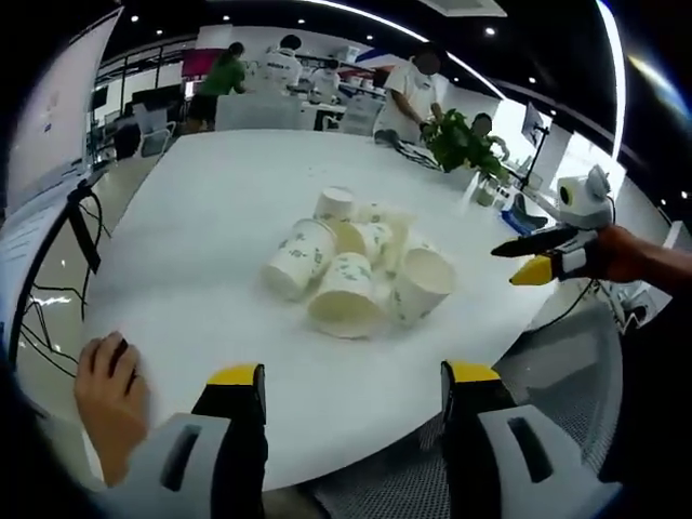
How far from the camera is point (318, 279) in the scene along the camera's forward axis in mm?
279

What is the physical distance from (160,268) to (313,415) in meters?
0.281

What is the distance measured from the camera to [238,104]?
78.4 cm

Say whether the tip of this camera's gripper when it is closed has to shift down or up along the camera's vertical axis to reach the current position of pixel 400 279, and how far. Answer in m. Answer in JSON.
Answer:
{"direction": "up", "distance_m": 0.029}

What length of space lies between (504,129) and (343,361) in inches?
251.08

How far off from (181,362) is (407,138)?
1.837 meters

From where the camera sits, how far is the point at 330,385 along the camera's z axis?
203 millimetres

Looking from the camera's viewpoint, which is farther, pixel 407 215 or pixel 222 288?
pixel 407 215

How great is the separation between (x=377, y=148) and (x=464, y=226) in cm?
65.5

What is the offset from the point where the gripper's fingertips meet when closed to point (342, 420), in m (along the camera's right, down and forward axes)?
(-0.006, 0.101, 0.054)

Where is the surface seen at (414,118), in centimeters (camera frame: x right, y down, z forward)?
(46.0, -102.6, 139.0)

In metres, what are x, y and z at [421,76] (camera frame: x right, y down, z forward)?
(0.536, -1.407, 1.276)

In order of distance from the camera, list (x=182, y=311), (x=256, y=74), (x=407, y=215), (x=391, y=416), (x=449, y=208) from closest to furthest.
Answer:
1. (x=391, y=416)
2. (x=182, y=311)
3. (x=407, y=215)
4. (x=449, y=208)
5. (x=256, y=74)

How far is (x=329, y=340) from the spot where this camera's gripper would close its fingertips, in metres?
0.128

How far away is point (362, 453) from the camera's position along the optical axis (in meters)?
0.154

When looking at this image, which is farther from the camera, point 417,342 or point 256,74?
point 256,74

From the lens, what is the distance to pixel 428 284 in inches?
10.65

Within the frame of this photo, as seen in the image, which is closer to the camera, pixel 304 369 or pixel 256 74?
pixel 304 369

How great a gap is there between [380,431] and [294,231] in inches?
9.80

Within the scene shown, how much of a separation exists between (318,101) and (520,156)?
15.229ft

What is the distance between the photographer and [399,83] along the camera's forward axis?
129.5cm

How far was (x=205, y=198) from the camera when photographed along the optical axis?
0.394 meters

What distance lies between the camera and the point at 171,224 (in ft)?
1.032

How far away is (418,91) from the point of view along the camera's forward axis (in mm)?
1349

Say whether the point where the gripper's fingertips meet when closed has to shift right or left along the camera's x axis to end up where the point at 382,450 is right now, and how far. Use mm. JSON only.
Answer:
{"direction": "right", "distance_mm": 32}

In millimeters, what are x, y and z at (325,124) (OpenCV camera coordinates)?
(-282, -1509, 2238)

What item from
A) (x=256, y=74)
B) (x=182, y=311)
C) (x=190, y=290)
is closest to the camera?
(x=182, y=311)
